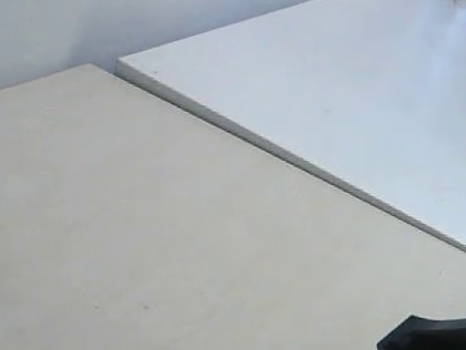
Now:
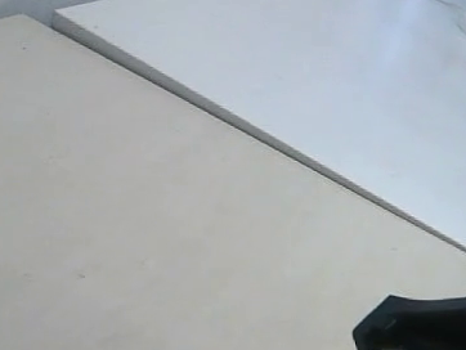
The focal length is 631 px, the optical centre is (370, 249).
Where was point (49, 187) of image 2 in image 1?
[116, 224]
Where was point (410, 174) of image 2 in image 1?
[454, 199]
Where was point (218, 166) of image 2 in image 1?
[269, 199]
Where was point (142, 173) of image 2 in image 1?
[199, 208]
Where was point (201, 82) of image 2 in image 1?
[253, 120]
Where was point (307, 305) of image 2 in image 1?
[355, 331]
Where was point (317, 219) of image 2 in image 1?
[364, 247]
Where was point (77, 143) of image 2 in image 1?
[141, 182]
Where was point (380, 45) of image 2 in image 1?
[424, 73]
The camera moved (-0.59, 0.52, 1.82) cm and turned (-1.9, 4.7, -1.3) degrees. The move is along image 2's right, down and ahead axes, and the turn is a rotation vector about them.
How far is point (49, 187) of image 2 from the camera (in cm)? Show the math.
Same point in image 1: (116, 224)
Lens distortion: small
With the camera's turn undone = (116, 224) rotated by (1.9, -4.7, 1.3) degrees = (54, 195)
Shift in y = 195 - 187 = 8 px, too small to triangulate
Depth by eye: about 51.2 cm
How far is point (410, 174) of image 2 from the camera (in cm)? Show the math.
Same point in image 1: (454, 199)
Lens distortion: small
With the camera's turn undone = (454, 199) rotated by (1.9, -4.7, 1.3) degrees = (403, 180)
Shift in x = 403 - 410 = -7 px, too small to triangulate
Depth by eye: about 77.3 cm
